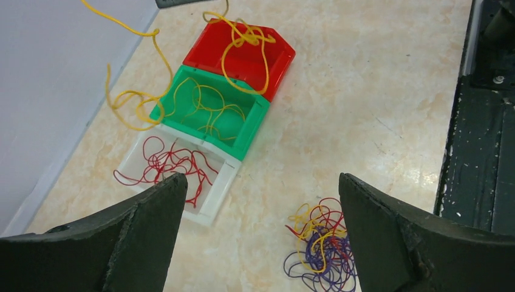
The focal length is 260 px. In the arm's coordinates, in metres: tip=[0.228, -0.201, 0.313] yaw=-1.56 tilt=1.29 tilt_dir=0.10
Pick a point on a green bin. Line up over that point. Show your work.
Green bin: pixel (248, 131)
Where the gripper would land: (313, 229)
Gap right in the picture ≈ -0.098 m
Gap up in the picture ≈ 0.165 m
Picture right, in the arm's axes = (cos(yaw), sin(yaw)) = (cos(-1.56), sin(-1.56)) = (0.011, -1.000)
Picture up, in the arm's axes = (-sin(yaw), cos(yaw)) = (1.000, 0.011)
Move = gap right × picture right + gap up × picture up = -0.098 × (0.011, -1.000) + 0.165 × (1.000, 0.011) = (0.164, 0.100) m
Target = tip + move = (0.228, -0.201) + (0.164, 0.100) = (0.392, -0.101) m
Distance to move = √(0.164² + 0.100²) = 0.192 m
Lined up before the move (within 0.02 m)? 0.192 ≥ 0.02, so no
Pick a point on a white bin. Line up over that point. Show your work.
White bin: pixel (214, 196)
Where the gripper would land: (313, 229)
Gap right in the picture ≈ -0.154 m
Gap up in the picture ≈ 0.055 m
Picture right, in the arm's axes = (cos(yaw), sin(yaw)) = (cos(-1.56), sin(-1.56)) = (0.011, -1.000)
Picture up, in the arm's axes = (-sin(yaw), cos(yaw)) = (1.000, 0.011)
Move = gap right × picture right + gap up × picture up = -0.154 × (0.011, -1.000) + 0.055 × (1.000, 0.011) = (0.053, 0.155) m
Target = tip + move = (0.228, -0.201) + (0.053, 0.155) = (0.281, -0.046) m
Distance to move = √(0.053² + 0.155²) = 0.164 m
Lined up before the move (within 0.02 m)? 0.164 ≥ 0.02, so no
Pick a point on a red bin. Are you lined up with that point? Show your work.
Red bin: pixel (280, 58)
Where the gripper would land: (313, 229)
Gap right in the picture ≈ -0.035 m
Gap up in the picture ≈ 0.309 m
Picture right, in the arm's axes = (cos(yaw), sin(yaw)) = (cos(-1.56), sin(-1.56)) = (0.011, -1.000)
Picture up, in the arm's axes = (-sin(yaw), cos(yaw)) = (1.000, 0.011)
Move = gap right × picture right + gap up × picture up = -0.035 × (0.011, -1.000) + 0.309 × (1.000, 0.011) = (0.309, 0.038) m
Target = tip + move = (0.228, -0.201) + (0.309, 0.038) = (0.537, -0.163) m
Distance to move = √(0.309² + 0.038²) = 0.311 m
Lined up (within 0.02 m)? 0.311 ≥ 0.02, so no
